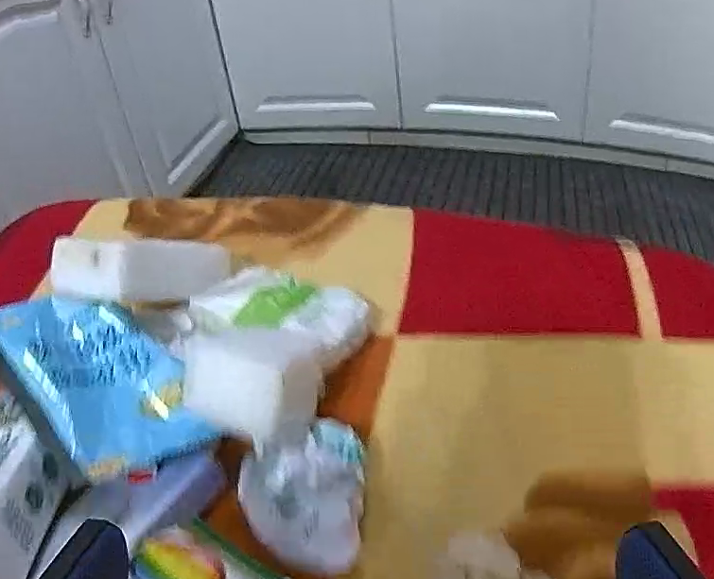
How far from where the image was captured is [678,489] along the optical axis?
209 millimetres

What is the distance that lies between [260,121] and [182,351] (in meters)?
1.401

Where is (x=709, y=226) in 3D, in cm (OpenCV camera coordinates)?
(80.0, -16.7, 115.6)

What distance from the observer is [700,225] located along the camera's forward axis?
3.814 feet

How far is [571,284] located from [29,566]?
0.296m

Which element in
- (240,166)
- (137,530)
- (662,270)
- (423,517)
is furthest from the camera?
(240,166)

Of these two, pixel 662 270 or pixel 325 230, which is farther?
pixel 325 230

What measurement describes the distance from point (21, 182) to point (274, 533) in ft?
2.836

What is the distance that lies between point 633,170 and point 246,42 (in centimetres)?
102.7

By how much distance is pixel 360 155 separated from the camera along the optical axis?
1.497 meters

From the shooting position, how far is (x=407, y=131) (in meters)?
1.475

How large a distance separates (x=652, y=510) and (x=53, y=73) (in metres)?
1.037

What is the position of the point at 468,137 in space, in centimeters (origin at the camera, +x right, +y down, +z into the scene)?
(28.2, -39.4, 144.6)

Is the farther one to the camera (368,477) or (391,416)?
(391,416)

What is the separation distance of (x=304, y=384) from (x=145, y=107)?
1116mm

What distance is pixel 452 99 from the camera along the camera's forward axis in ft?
4.537

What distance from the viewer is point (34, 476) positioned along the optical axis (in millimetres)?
197

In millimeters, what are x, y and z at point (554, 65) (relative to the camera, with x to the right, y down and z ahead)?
(456, -536, 1246)

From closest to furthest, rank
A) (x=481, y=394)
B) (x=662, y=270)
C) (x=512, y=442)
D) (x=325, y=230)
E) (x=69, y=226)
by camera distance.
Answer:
(x=512, y=442), (x=481, y=394), (x=662, y=270), (x=325, y=230), (x=69, y=226)

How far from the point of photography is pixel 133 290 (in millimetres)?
255

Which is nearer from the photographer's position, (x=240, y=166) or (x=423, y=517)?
(x=423, y=517)

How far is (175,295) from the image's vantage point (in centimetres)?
28.1

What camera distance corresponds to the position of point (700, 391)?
0.243 m
